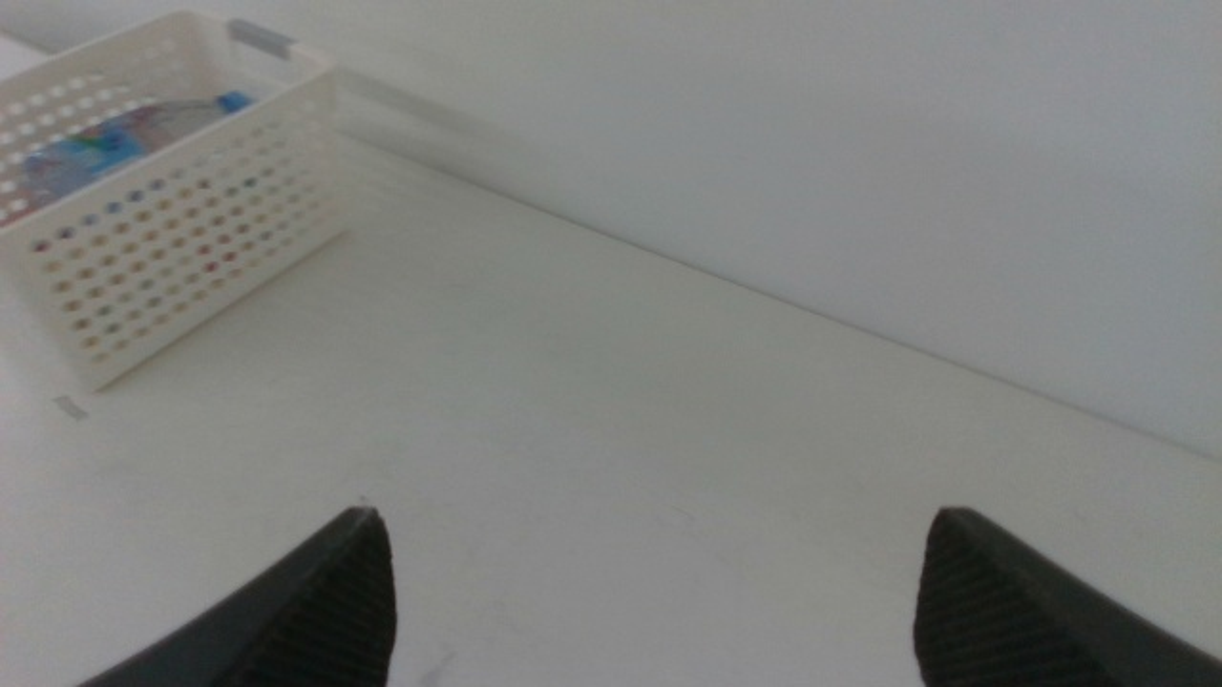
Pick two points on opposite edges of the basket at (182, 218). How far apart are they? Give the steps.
Physical size ~ 22.0 cm
Opposite edges: (86, 44), (247, 294)
Size in pixels = sqrt((247 - 86)**2 + (294 - 44)**2) = 297 px
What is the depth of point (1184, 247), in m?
0.475
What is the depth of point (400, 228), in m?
0.721
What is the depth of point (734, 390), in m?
0.590
